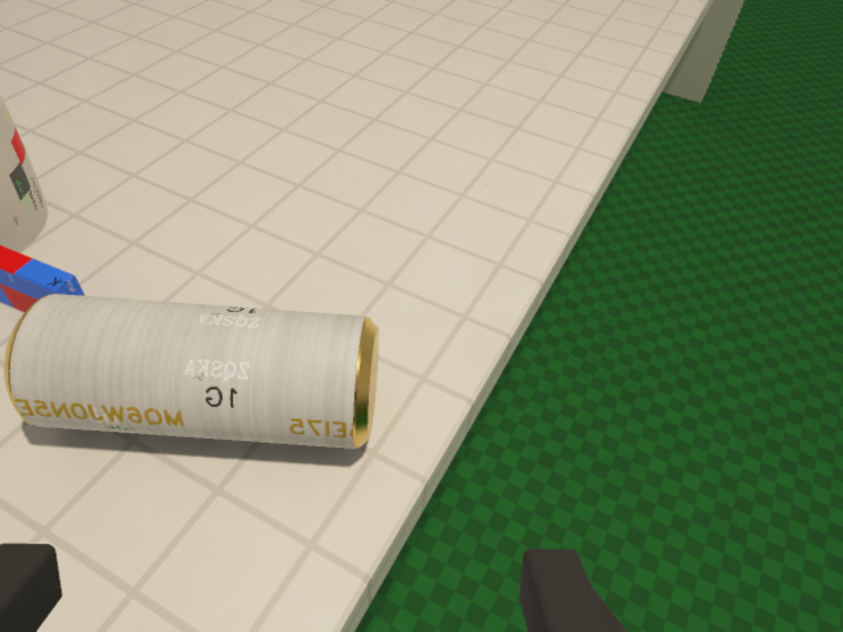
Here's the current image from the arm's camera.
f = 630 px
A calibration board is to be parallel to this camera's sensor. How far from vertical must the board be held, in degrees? 48
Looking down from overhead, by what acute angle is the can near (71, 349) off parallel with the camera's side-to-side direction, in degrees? 3
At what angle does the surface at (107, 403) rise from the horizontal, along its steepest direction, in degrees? 69
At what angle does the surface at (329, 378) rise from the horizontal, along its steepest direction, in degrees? 35
